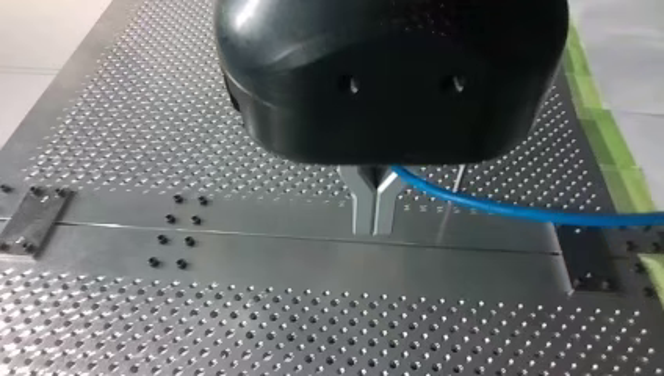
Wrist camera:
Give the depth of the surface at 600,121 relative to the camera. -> About 68.6 centimetres.
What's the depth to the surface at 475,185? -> About 60.2 centimetres.
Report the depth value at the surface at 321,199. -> About 58.1 centimetres.
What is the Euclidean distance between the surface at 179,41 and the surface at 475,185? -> About 54.2 centimetres.
